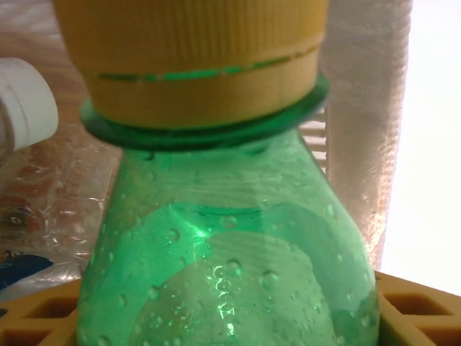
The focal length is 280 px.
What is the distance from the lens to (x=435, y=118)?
346 millimetres

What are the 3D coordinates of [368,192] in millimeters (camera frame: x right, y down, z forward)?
(50, 7, 100)

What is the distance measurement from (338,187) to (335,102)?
0.03 metres

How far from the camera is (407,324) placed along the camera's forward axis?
0.186 ft

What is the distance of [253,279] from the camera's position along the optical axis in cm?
5.3

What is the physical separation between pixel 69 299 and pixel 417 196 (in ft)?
1.46

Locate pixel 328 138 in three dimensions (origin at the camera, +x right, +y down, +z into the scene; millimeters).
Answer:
(35, -12, 97)

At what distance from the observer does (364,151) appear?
94mm

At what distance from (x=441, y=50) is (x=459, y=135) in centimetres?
10.6

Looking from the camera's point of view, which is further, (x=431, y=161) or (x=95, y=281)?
(x=431, y=161)

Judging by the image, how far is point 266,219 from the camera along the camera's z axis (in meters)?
0.06

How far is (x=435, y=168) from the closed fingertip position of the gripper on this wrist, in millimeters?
397

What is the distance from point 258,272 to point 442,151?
0.41 metres

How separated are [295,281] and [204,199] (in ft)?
0.08

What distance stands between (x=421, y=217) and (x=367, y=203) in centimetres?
37.9

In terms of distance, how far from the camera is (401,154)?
15.18 inches

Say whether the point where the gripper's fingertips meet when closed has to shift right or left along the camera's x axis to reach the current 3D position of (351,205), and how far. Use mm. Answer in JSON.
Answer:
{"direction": "right", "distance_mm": 44}

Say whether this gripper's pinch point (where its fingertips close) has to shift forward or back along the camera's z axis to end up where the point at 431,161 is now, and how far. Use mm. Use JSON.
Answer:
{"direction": "forward", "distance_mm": 279}

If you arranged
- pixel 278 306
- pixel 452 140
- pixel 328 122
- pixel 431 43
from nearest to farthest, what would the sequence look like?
pixel 278 306 → pixel 328 122 → pixel 431 43 → pixel 452 140

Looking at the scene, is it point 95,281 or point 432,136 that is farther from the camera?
point 432,136

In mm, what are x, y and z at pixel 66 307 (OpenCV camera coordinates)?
(-42, 35, 72)

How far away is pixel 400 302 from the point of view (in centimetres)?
7.1

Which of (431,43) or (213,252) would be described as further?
(431,43)

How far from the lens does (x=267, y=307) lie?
0.173 feet

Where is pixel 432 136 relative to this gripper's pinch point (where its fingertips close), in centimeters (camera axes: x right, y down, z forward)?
(26.0, -8.2, 26.5)

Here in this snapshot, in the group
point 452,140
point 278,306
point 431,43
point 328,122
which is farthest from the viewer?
point 452,140

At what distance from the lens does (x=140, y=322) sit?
0.05 metres
